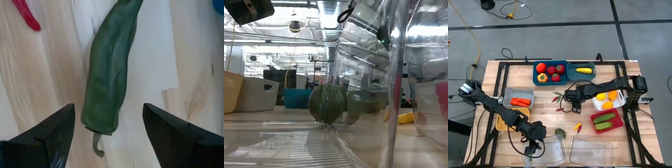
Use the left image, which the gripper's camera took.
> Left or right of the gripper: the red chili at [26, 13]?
Left
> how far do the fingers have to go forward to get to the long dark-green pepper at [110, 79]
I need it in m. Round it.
0.02 m
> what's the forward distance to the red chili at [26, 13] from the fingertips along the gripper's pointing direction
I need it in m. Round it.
0.05 m
